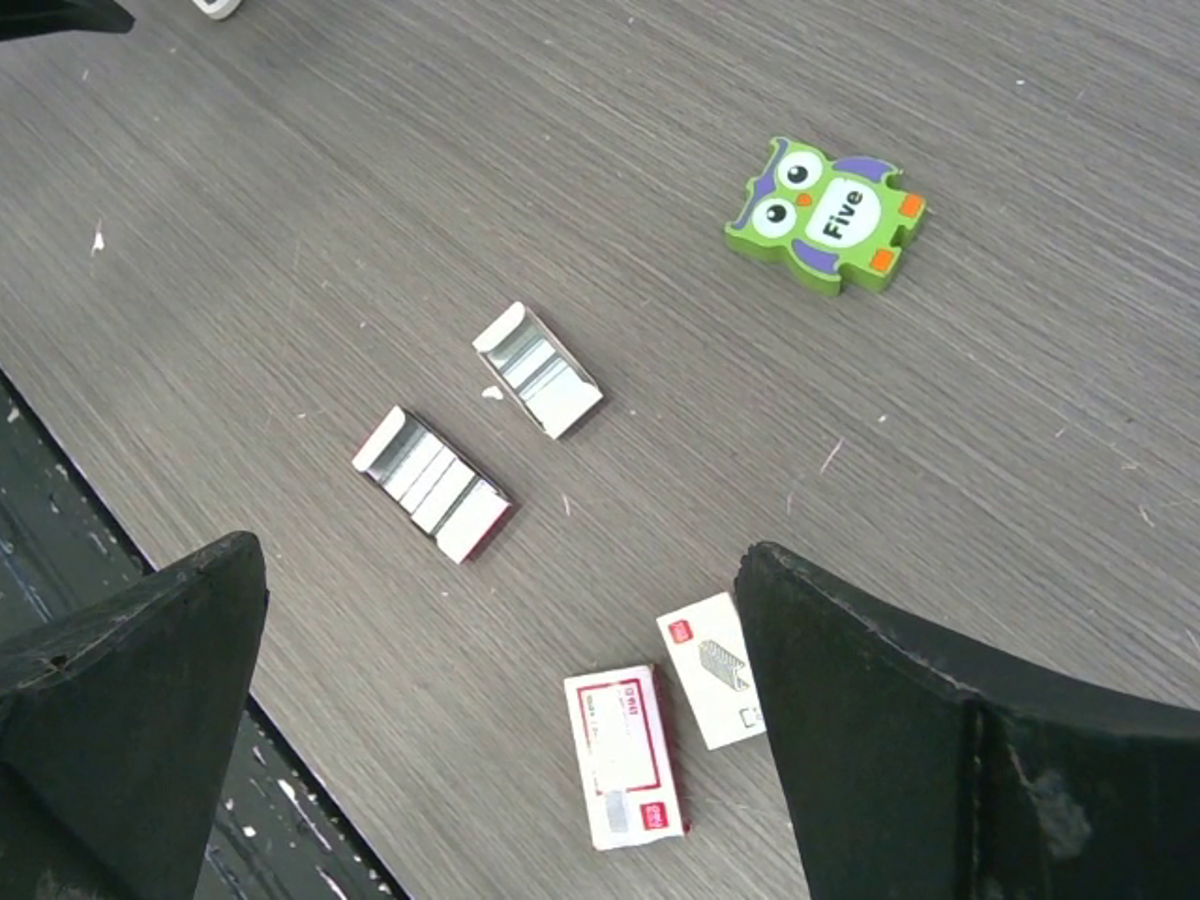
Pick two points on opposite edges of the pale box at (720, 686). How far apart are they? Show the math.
Actual size ≈ 5.3 cm
Opposite edges: (693, 605), (738, 740)
Size in the image = √((738 - 693)² + (740 - 605)²) = 142 px
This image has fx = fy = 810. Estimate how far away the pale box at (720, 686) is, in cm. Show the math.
Depth = focal length · actual size / size in the image = 810 · 5.3 / 142 = 30.2 cm
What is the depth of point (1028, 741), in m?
0.067
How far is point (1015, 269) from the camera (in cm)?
32.1
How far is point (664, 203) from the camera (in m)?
0.373
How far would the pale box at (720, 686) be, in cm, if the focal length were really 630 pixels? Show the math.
Depth = focal length · actual size / size in the image = 630 · 5.3 / 142 = 23.5 cm
